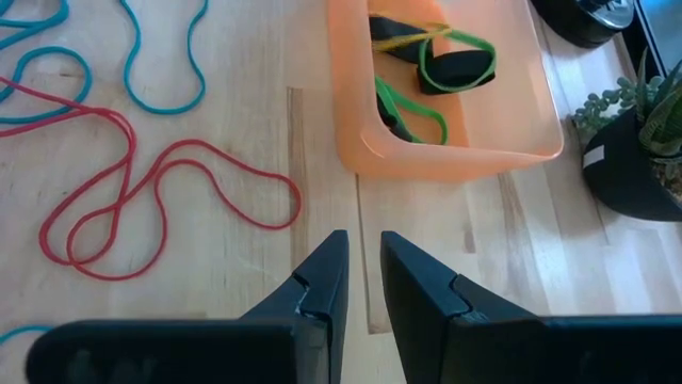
Question: Which is closer to where the photo was taken from, point (x=327, y=289) or point (x=565, y=223)? Format: JSON
Answer: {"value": "point (x=327, y=289)"}

Question: Is point (x=21, y=163) at less than 300 mm from the camera? Format: JSON
Answer: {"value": true}

Question: i need the depth for point (x=232, y=251)
[mm] Format: JSON
Answer: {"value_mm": 185}

Question: I need to know which of point (x=134, y=160) and point (x=541, y=219) is farther from the camera. Format: JSON
Answer: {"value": "point (x=541, y=219)"}

Question: depth from camera for point (x=148, y=312)
[mm] Format: JSON
Answer: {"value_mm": 164}

